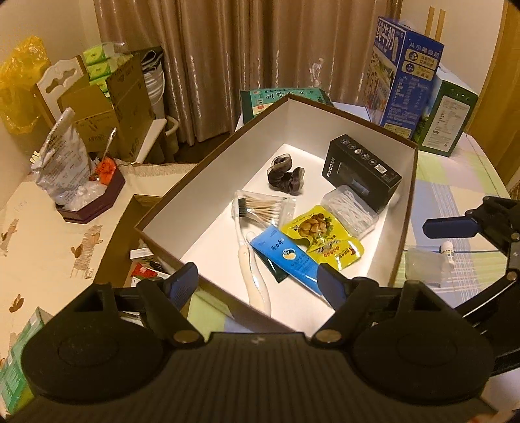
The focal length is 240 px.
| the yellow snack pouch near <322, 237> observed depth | 12.9 inches |
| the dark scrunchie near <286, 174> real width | 2.3 inches |
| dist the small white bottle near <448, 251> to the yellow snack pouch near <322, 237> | 9.1 inches |
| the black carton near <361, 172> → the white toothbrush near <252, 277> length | 8.8 inches |
